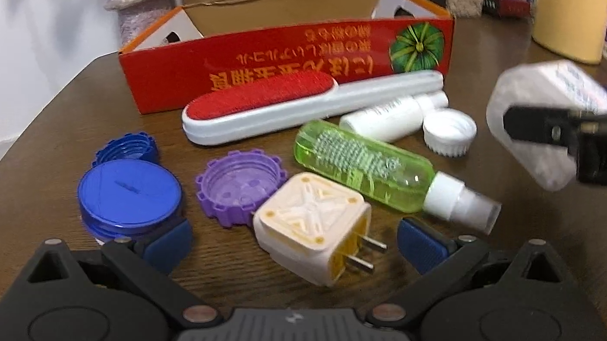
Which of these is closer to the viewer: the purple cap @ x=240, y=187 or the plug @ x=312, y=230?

The plug.

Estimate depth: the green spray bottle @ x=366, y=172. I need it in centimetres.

18 centimetres.

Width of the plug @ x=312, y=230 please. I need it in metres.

0.05 metres.

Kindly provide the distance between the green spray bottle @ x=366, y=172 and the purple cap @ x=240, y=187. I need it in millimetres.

73 millimetres.

